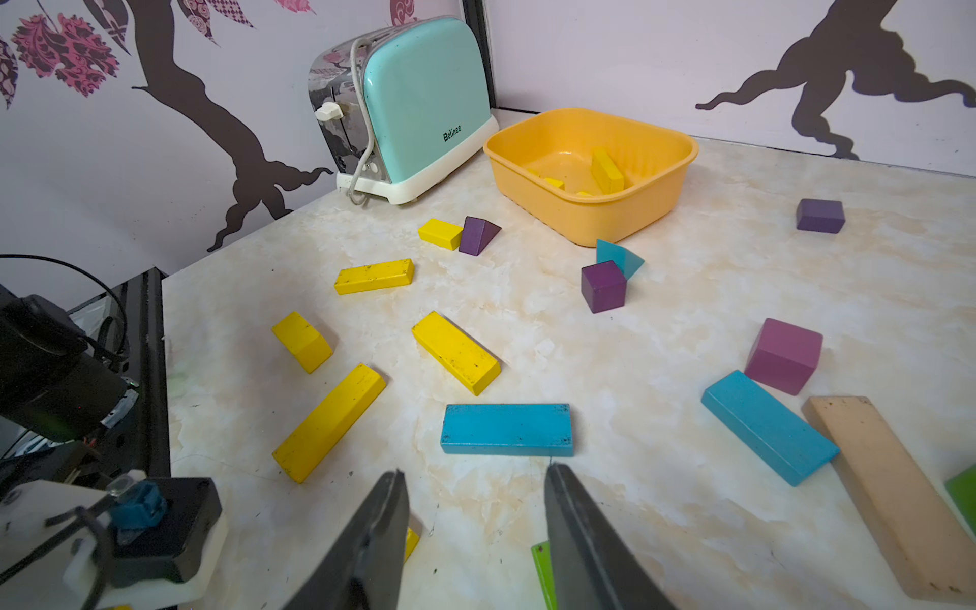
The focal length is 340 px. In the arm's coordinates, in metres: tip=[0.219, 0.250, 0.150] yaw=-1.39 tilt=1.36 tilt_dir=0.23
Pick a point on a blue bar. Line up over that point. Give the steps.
Blue bar: at (506, 428)
Spot straight below the gripper: below the image
Offset right in the image ≈ -0.004 m
Offset up in the image ≈ 0.088 m
Image right, in the arm's axes = (cos(yaw), sin(yaw)) = (cos(-1.39), sin(-1.39)) = (0.180, -0.984)
Image up, in the arm's axes = (-sin(yaw), cos(yaw)) = (0.984, 0.180)
Move = offset right × image right + offset up × image up = -0.004 × (0.180, -0.984) + 0.088 × (0.984, 0.180) = (0.086, 0.020) m
Target = tip + move = (0.219, 0.250) + (0.086, 0.020) = (0.305, 0.270) m
Distance to move = √(0.086² + 0.020²) = 0.088 m
Already lined up (within 0.02 m)? 0.088 ≥ 0.02, so no
